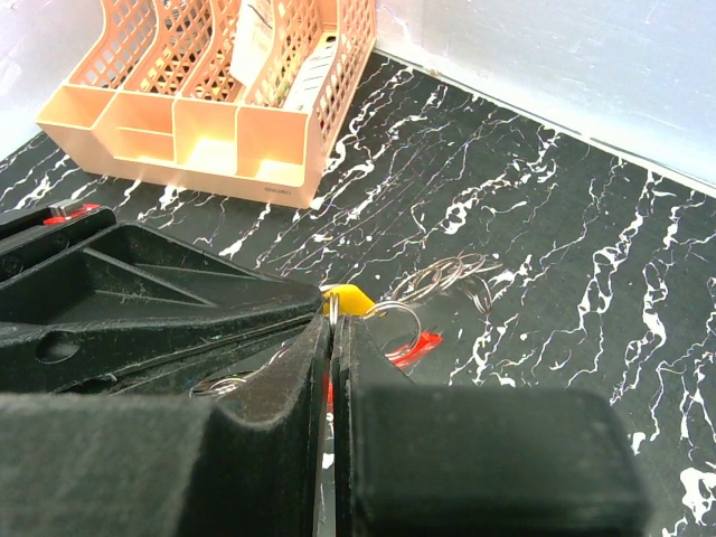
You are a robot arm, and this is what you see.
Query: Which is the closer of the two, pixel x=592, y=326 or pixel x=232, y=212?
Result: pixel x=592, y=326
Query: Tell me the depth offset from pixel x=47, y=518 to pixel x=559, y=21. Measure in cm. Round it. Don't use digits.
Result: forty-five centimetres
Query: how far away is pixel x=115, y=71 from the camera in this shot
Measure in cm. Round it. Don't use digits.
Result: fifty-nine centimetres
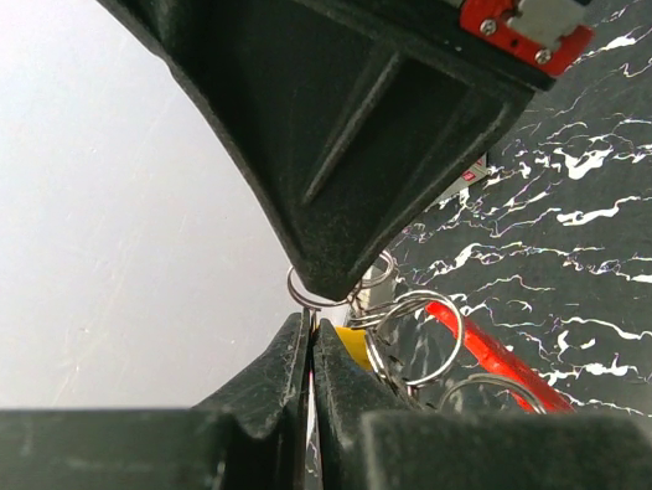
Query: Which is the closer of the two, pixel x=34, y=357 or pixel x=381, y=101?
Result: pixel x=381, y=101
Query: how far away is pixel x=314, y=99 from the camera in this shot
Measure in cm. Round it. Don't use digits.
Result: ten centimetres
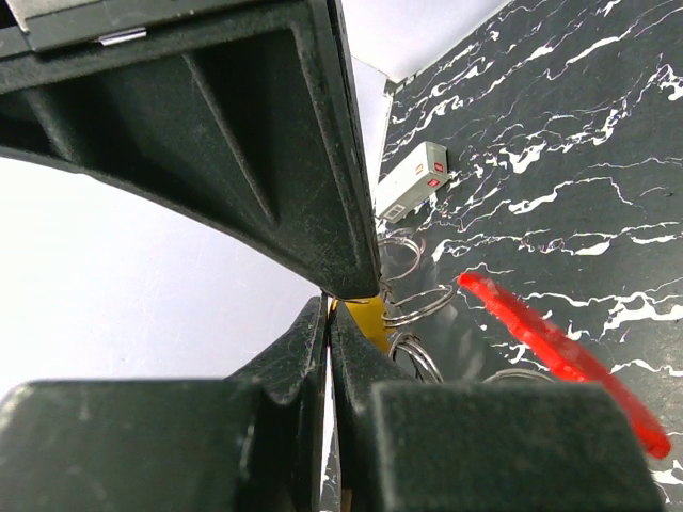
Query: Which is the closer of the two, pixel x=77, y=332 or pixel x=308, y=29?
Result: pixel x=308, y=29
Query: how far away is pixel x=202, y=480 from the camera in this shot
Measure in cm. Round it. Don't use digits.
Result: three centimetres
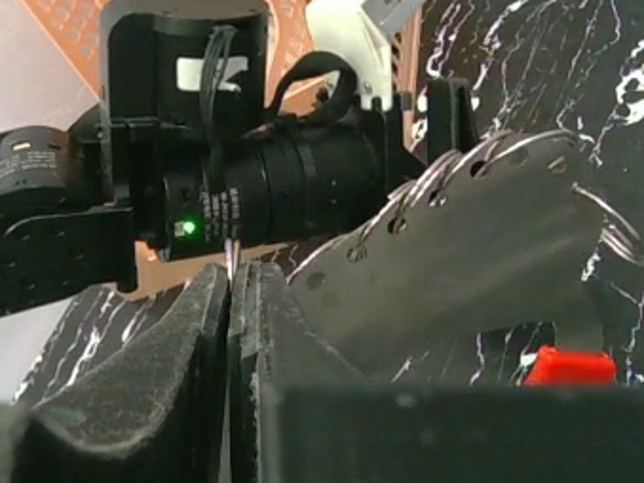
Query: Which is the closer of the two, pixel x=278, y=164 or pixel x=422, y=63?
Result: pixel x=278, y=164
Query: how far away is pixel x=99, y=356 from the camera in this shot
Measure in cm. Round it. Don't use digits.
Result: seventy-one centimetres
